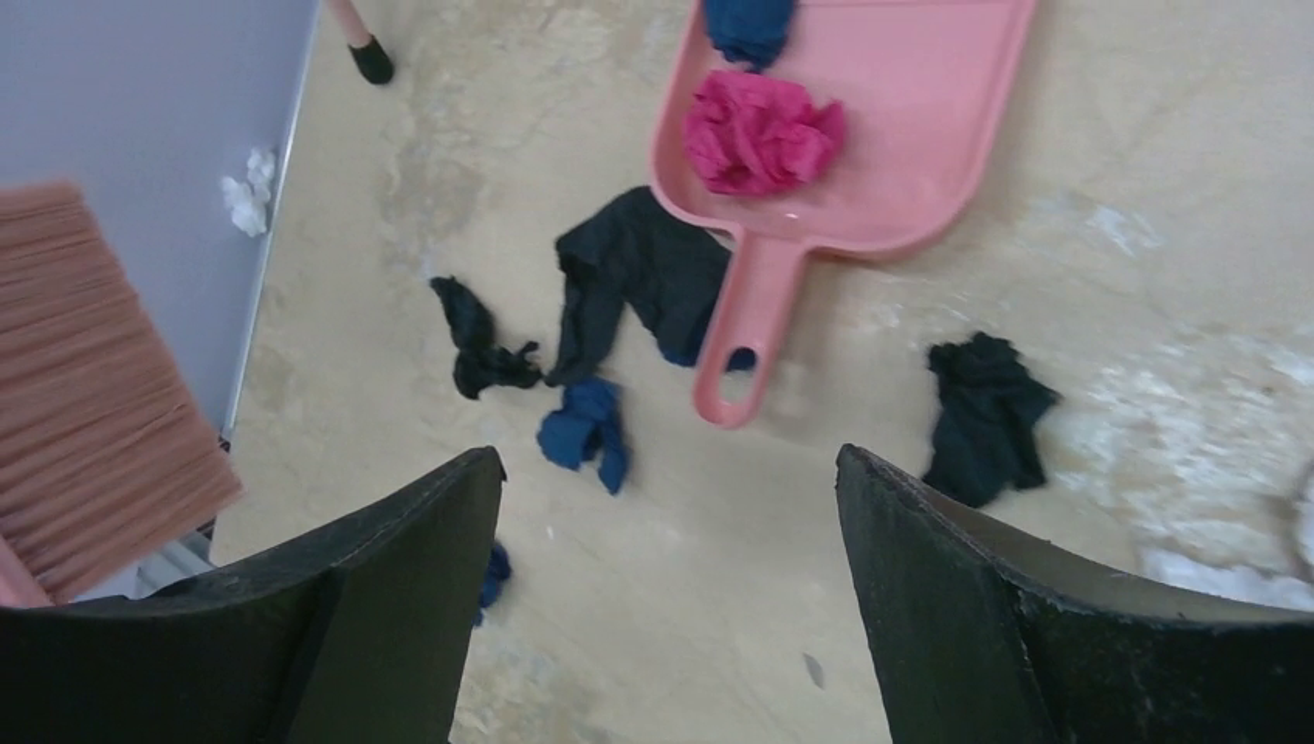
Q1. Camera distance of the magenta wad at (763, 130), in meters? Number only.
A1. 0.266

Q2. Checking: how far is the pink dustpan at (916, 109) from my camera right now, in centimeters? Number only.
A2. 27.3

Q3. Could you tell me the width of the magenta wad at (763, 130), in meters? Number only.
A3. 0.047

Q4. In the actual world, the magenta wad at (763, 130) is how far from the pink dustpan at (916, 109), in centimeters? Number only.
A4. 6.5

